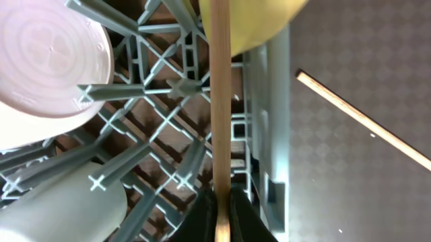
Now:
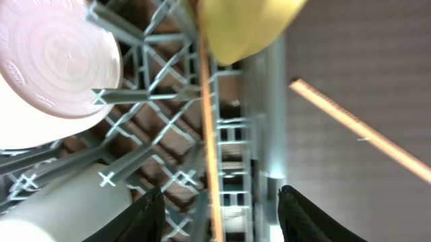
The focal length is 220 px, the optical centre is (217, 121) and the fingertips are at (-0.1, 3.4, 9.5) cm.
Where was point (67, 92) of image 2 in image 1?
[51, 88]
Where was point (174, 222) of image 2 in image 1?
[171, 222]
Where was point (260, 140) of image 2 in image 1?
[263, 140]
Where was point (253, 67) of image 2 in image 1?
[255, 60]
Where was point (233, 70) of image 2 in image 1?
[233, 62]
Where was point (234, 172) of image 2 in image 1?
[235, 170]
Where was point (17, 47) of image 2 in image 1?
out of view
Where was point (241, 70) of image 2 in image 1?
[242, 63]
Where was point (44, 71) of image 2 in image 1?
[21, 66]
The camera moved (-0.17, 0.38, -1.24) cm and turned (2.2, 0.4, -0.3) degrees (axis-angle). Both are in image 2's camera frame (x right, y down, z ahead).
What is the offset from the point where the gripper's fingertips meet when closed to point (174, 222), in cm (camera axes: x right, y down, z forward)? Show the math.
Match in image 1: (171, 222)
Lens distortion: small
Corrected for the turn = (171, 222) rotated by (-2.2, -0.4, 0.3) degrees = (168, 232)
Disparity in y = 232 - 222 = 10 px
Pixels from centre = 232 - 121 = 111 px
Depth = (focal length * move down - pixels from centre * move ahead) / disparity = (220 * 0.38 - 111 * (-1.24)) / 10 = (83.6 - (-137.64)) / 10 = 221.24 / 10 = 22.1 cm
Right of the camera = (x - centre x) * depth / focal length = (174 - 217) * 22.1 / 220 = -4.3 cm
Down from the camera = (y - centre y) * depth / focal length = (222 - 121) * 22.1 / 220 = 10.1 cm
Offset = (right, down, depth) - fingertips = (-4.3, 10.1, 22.1) - (-0.1, 3.4, 9.5) = (-4.2, 6.7, 12.6) cm
If I closed now, would that point be between the fingertips? no
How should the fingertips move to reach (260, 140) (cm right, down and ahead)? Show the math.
Match in image 1: (263, 140)
Lens distortion: small
Corrected for the turn = (263, 140) rotated by (-2.2, -0.4, 0.3) degrees = (261, 149)
Disparity in y = 149 - 140 = 9 px, too small to triangulate
Depth: about 16.0 cm
Right of the camera = (x - centre x) * depth / focal length = (260 - 217) * 16.0 / 220 = 3.1 cm
Down from the camera = (y - centre y) * depth / focal length = (140 - 121) * 16.0 / 220 = 1.4 cm
Offset = (right, down, depth) - fingertips = (3.1, 1.4, 16.0) - (-0.1, 3.4, 9.5) = (3.2, -2.0, 6.5) cm
If I closed now, would that point be between the fingertips? no
